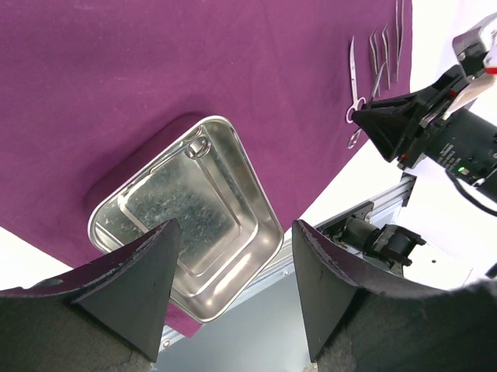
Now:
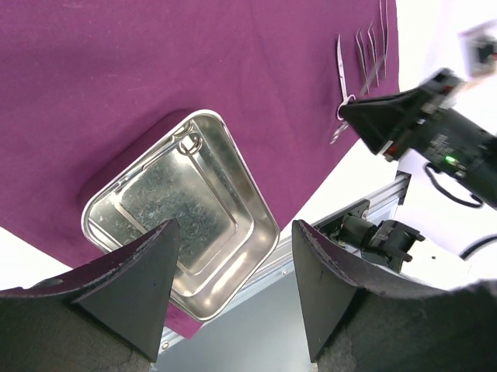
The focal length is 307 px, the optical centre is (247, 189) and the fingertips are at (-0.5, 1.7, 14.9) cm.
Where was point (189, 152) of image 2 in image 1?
[197, 156]
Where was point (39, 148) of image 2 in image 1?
[46, 152]
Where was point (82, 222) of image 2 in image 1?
[89, 226]
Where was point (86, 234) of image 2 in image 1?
[91, 237]
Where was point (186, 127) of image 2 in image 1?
[195, 131]
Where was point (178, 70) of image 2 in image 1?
[188, 73]
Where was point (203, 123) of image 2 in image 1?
[211, 127]
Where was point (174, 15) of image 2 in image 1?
[186, 17]
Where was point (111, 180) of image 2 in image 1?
[121, 184]
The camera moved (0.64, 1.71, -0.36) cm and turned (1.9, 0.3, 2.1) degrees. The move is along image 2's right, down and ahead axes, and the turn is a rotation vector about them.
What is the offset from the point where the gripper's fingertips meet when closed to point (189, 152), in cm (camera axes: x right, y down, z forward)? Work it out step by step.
In image 1: (197, 156)
Lens distortion: small
Without the rotation = (197, 156) rotated by (-1.9, -0.3, -2.1) degrees = (195, 168)
Disparity in y = 168 - 152 = 16 px
Pixels from centre = 168 - 189 = -21 px
Depth = (focal length * move down - pixels from centre * move ahead) / disparity = (307 * 1.71 - (-21) * (-0.36)) / 16 = (524.97 - 7.56) / 16 = 517.41 / 16 = 32.3 cm
Right of the camera = (x - centre x) * depth / focal length = (189 - 247) * 32.3 / 307 = -6.1 cm
Down from the camera = (y - centre y) * depth / focal length = (152 - 189) * 32.3 / 307 = -3.9 cm
From the fingertips = (right, down, depth) - fingertips = (-6.1, -3.9, 32.3) - (-0.5, 1.7, 14.9) = (-5.6, -5.6, 17.4) cm
Between the fingers? no
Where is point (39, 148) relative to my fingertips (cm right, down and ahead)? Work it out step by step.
In image 1: (46, 152)
Lens distortion: small
Without the rotation = (46, 152) rotated by (-1.9, -0.3, -2.1) degrees = (43, 170)
Disparity in y = 170 - 148 = 22 px
Pixels from centre = 170 - 189 = -19 px
Depth = (focal length * move down - pixels from centre * move ahead) / disparity = (307 * 1.71 - (-19) * (-0.36)) / 22 = (524.97 - 6.84) / 22 = 518.13 / 22 = 23.6 cm
Right of the camera: about -16.3 cm
Down from the camera: about -3.2 cm
From the fingertips = (right, down, depth) - fingertips = (-16.3, -3.2, 23.6) - (-0.5, 1.7, 14.9) = (-15.8, -4.9, 8.7) cm
Between the fingers? no
